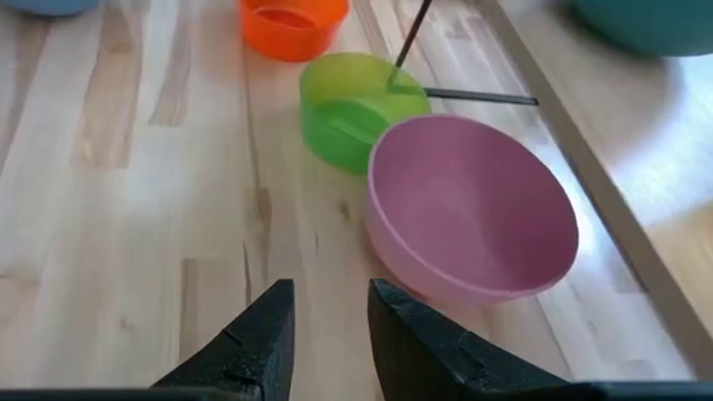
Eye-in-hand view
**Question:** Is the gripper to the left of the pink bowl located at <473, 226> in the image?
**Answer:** yes

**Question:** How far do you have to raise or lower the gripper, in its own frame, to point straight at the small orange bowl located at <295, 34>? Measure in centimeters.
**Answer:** It's 9.4 centimeters up.

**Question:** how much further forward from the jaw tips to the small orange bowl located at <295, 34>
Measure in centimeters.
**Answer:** 34.8 centimeters from the fingertips.

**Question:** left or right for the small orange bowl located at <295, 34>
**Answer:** From what I can see, left.

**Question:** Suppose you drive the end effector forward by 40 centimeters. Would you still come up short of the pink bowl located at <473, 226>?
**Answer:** no

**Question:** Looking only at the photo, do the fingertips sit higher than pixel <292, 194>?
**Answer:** No.

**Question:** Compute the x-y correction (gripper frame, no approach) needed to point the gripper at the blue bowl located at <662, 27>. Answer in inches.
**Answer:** To line the gripper up with the blue bowl located at <662, 27> in its own frame, it should move 7.7 inches to the right and 3.2 inches up.

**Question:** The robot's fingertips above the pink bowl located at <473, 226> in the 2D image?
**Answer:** No.

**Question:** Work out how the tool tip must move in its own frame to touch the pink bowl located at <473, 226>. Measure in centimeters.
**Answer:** Shift 13.2 centimeters to the right, 5.9 centimeters down and 22.7 centimeters forward.

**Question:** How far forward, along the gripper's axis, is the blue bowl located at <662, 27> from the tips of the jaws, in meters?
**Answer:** That'd be 0.168 meters.

